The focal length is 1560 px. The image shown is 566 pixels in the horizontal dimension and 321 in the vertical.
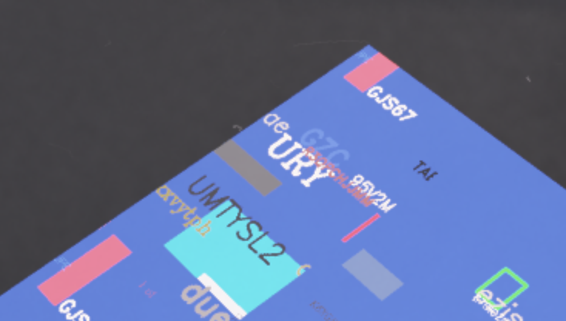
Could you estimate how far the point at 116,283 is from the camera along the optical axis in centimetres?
46.9

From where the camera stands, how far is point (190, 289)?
0.462m

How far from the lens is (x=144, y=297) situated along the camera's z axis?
46.4 centimetres

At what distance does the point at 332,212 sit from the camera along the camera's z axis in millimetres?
472

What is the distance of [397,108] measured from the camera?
1.627 ft

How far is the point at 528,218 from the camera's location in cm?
45.5

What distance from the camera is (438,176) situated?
473 millimetres
